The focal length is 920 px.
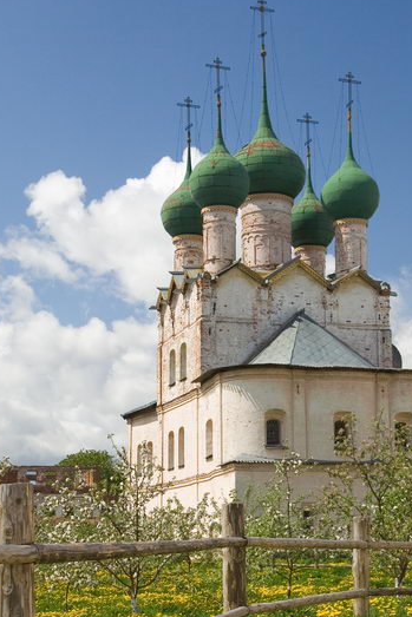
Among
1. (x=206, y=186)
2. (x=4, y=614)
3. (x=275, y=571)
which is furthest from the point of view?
(x=206, y=186)

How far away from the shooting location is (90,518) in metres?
17.4

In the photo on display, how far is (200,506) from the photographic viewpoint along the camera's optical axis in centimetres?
1983

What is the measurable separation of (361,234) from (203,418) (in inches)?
494

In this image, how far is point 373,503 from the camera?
18758 millimetres

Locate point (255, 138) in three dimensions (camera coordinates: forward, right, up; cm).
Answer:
(4317, 230, 789)

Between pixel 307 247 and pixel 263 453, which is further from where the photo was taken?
pixel 307 247

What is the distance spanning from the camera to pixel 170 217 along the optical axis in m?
46.0

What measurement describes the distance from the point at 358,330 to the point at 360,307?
108 cm

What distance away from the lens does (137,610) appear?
603 inches

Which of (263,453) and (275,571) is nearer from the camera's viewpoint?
(275,571)

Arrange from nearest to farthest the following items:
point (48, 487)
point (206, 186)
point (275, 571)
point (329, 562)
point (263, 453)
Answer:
point (275, 571)
point (329, 562)
point (263, 453)
point (206, 186)
point (48, 487)

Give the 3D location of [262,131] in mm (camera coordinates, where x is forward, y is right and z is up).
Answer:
(43534, 2654, 8282)

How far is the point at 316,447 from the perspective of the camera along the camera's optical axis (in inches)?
1345

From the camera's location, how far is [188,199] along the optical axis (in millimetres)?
45724

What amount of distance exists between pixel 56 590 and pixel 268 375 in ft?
48.4

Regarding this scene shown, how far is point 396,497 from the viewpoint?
17371 millimetres

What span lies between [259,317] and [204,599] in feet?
72.6

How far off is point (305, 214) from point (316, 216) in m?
0.60

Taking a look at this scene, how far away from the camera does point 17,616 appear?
5.08m

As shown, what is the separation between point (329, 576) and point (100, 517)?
8.26 metres

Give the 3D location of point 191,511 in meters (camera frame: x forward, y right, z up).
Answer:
(18.41, -0.29, -4.10)

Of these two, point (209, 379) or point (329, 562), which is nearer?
point (329, 562)
